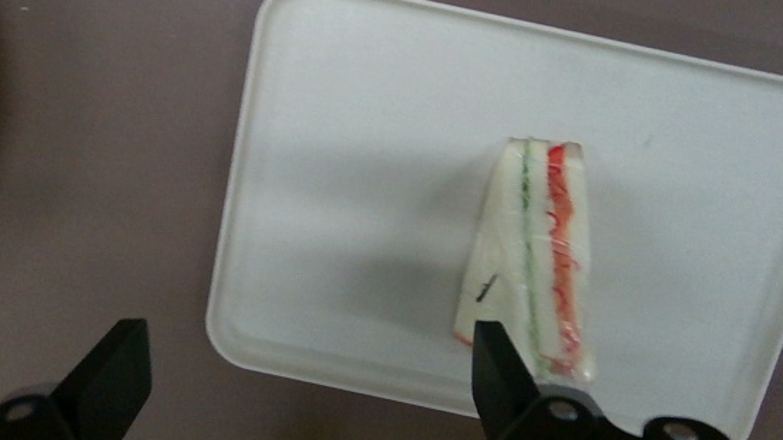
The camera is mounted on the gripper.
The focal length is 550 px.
Prompt: Say which of the sandwich near (535, 242) and the tray near (366, 187) is closer to the gripper's fingertips.
Response: the sandwich

